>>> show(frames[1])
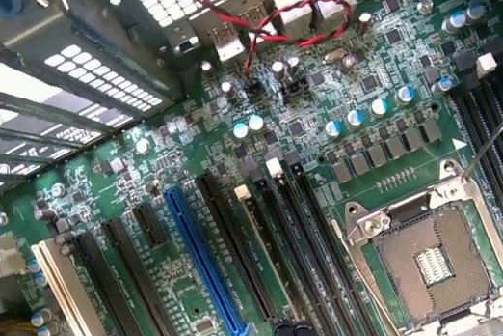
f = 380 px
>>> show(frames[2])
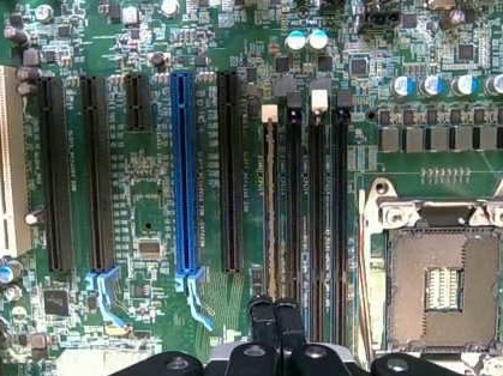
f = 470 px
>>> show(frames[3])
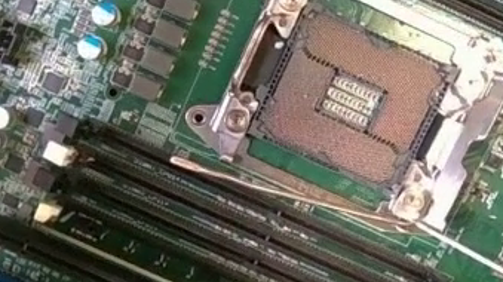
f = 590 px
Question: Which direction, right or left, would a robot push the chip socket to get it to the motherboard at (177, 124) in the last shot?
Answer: Left.

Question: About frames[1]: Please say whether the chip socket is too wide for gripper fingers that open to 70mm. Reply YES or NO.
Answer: NO.

